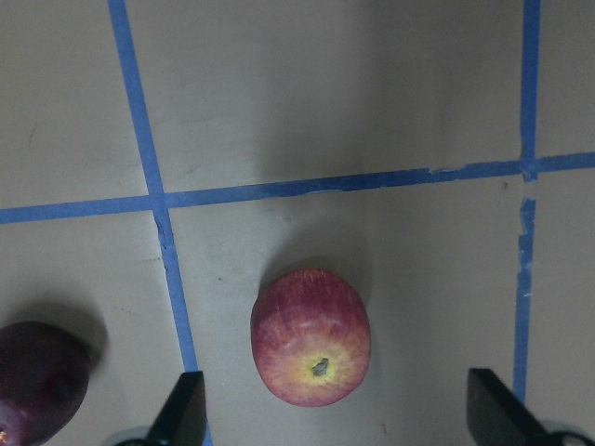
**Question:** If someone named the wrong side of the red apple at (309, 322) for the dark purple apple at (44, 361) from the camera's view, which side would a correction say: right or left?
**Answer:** Left

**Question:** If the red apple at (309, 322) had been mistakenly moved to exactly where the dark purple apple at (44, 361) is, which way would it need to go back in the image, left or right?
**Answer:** Right

